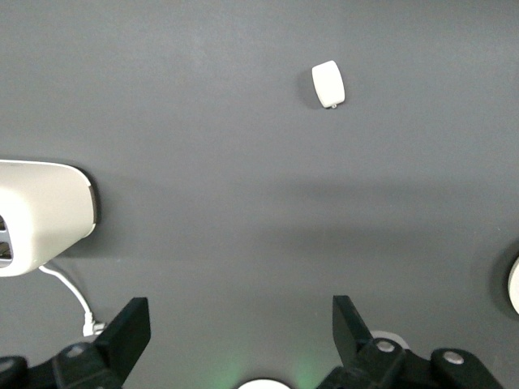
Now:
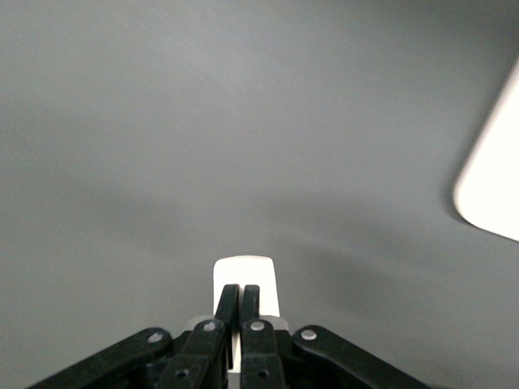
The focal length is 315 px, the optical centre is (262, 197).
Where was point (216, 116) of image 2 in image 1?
[356, 79]
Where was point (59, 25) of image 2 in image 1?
[234, 48]
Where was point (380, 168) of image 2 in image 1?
[477, 82]
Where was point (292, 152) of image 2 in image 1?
[413, 89]
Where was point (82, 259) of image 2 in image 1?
[274, 211]
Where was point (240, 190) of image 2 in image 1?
[381, 126]
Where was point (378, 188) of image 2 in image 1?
[478, 96]
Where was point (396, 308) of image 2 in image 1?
[507, 177]
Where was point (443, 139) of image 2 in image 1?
out of view
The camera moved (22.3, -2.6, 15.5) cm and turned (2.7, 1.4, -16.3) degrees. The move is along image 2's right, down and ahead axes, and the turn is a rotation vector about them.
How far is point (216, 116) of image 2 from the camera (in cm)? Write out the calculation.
In image 1: (356, 79)
Lens distortion: small
Without the rotation = (356, 79) rotated by (-2.7, -1.4, 16.3) degrees = (373, 125)
Disparity in x = 373 − 216 = 157 px
Pixels from centre = 373 − 262 = 111 px
Depth = (focal length × move right − pixels from centre × move ahead) / disparity = (315 × 22.3 − 111 × 15.5) / 157 = (7024.5 − 1720.5) / 157 = 5304 / 157 = 33.8 cm
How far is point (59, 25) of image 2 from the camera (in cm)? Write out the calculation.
In image 1: (234, 48)
Lens distortion: small
Without the rotation = (234, 48) rotated by (-2.7, -1.4, 16.3) degrees = (267, 63)
Disparity in x = 267 − 59 = 208 px
Pixels from centre = 267 − 262 = 5 px
Depth = (focal length × move right − pixels from centre × move ahead) / disparity = (315 × 22.3 − 5 × 15.5) / 208 = (7024.5 − 77.5) / 208 = 6947 / 208 = 33.4 cm
